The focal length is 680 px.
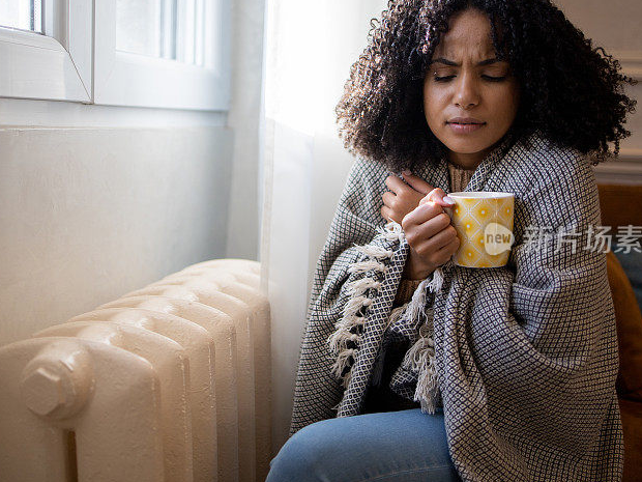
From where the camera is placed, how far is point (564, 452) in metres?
0.94

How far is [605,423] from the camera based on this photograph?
3.29ft

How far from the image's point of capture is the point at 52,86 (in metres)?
0.98

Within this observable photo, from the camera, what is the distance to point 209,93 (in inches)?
61.2

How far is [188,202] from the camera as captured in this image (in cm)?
149

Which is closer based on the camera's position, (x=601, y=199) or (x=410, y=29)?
(x=410, y=29)

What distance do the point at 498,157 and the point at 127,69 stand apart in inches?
25.9

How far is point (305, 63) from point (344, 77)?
80 mm

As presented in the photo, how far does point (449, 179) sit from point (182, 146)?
2.05ft

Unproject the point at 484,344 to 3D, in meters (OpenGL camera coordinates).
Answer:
(0.22, -0.14, -0.91)

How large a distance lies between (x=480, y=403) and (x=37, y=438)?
55 centimetres

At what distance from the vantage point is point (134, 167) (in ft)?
4.06

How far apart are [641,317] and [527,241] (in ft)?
1.94

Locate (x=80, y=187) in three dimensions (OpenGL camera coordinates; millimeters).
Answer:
(-386, 86, -1074)

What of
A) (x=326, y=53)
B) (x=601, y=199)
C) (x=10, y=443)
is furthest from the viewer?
(x=601, y=199)

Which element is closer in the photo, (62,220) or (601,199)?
(62,220)

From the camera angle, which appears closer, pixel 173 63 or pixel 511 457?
pixel 511 457

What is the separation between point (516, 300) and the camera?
0.92m

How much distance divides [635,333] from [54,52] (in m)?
1.15

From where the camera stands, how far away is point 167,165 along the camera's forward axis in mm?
1372

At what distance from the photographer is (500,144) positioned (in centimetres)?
104

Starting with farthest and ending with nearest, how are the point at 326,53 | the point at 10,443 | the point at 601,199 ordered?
the point at 601,199 → the point at 326,53 → the point at 10,443

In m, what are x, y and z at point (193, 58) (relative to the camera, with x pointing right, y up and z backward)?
(-0.30, 0.42, -1.56)
